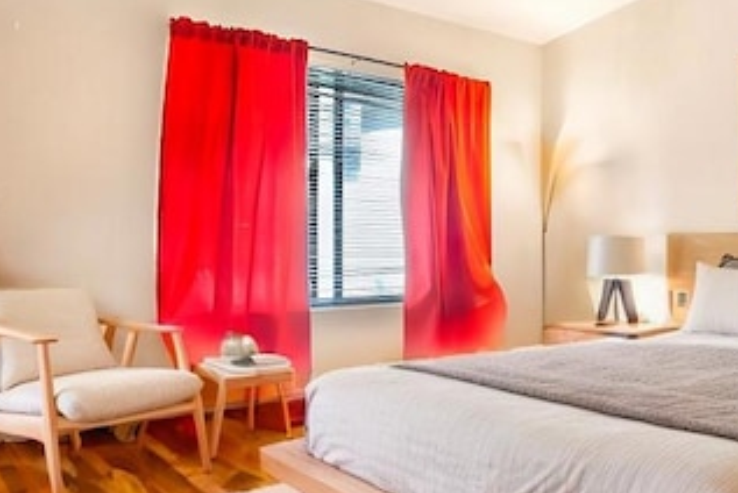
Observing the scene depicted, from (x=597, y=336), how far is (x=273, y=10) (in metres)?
2.67

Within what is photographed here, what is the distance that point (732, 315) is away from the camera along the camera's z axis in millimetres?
3108

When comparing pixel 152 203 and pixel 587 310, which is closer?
pixel 152 203

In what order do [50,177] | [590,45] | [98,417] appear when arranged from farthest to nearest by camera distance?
[590,45] > [50,177] > [98,417]

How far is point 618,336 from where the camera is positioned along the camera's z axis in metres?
3.73

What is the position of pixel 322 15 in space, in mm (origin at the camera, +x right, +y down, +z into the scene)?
(-257, -1410, 4246)

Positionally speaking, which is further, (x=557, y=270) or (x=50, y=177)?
(x=557, y=270)

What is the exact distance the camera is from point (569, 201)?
4.85 meters

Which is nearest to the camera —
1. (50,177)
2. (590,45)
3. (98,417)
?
(98,417)

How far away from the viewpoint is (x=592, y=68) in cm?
463

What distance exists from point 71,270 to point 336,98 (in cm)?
178

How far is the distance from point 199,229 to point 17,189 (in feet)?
2.70

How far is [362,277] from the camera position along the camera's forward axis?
4.45m

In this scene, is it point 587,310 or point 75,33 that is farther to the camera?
point 587,310

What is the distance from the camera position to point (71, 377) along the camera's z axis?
306 centimetres

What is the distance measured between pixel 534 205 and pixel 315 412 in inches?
125

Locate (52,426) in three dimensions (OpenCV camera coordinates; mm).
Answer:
(-1165, 680, 2784)

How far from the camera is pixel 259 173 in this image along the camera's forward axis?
3934 mm

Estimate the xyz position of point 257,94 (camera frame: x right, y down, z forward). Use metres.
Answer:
(-0.59, -0.85, 3.93)

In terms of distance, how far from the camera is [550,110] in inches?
198

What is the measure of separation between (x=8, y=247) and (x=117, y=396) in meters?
1.10

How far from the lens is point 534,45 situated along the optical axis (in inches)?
202

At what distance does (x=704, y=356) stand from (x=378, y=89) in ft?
8.98
